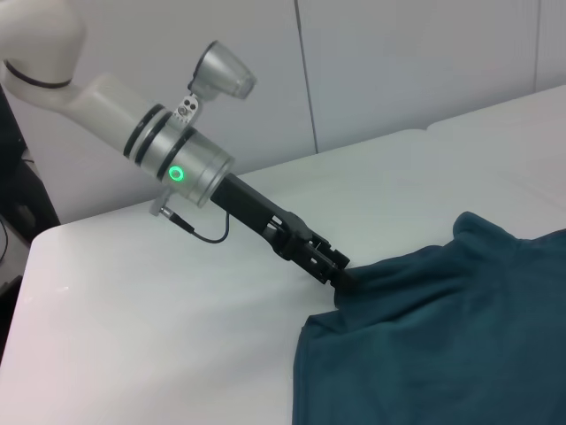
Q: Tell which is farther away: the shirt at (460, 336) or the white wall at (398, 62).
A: the white wall
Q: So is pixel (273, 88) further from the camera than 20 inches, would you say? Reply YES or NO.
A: YES
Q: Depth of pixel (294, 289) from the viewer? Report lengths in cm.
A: 53.6 centimeters
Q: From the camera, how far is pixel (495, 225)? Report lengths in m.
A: 0.559 meters
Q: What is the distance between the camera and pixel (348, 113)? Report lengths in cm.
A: 81.4 centimeters
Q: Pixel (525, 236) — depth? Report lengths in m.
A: 0.545 meters
